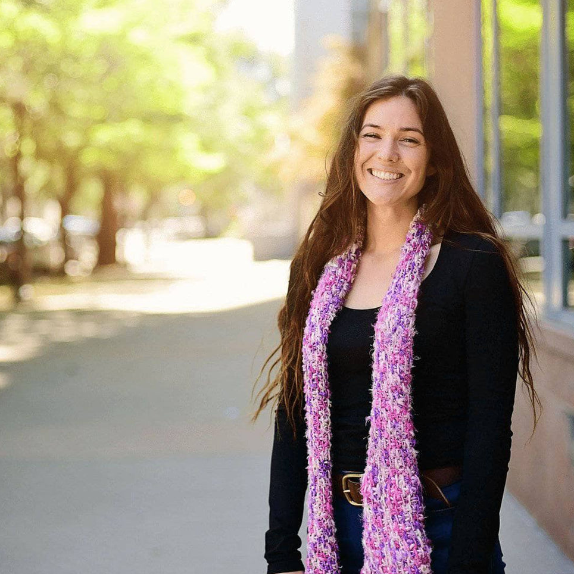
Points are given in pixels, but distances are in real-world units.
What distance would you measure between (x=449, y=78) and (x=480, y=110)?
656 mm

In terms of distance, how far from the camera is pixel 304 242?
8.75 ft

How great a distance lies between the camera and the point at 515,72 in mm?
7097

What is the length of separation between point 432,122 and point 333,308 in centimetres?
48

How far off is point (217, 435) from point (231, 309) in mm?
11072

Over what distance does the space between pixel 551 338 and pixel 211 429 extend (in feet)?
11.8

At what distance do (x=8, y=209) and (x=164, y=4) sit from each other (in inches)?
1699

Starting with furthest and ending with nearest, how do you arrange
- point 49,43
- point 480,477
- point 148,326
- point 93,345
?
point 49,43 → point 148,326 → point 93,345 → point 480,477

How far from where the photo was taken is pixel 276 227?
41.3 meters

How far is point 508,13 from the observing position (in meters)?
7.26

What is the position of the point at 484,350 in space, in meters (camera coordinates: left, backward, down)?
(-0.41, -2.16, 0.13)

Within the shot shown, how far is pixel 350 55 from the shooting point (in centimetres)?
2756

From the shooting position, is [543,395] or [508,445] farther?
[543,395]

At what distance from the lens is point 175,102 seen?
26.5 metres

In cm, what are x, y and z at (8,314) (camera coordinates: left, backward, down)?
(500, -1868, 49)

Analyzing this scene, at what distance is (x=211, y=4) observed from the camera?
28434 mm

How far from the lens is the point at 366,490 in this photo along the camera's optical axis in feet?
7.47

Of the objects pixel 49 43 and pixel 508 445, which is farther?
pixel 49 43

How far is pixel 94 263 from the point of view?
34.8m

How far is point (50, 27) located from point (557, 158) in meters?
16.9

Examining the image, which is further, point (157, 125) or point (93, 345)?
point (157, 125)

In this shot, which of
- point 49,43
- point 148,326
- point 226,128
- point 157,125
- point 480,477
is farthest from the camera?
point 226,128

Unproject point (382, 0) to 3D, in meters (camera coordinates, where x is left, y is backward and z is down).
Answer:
(-1.79, -19.62, -5.36)
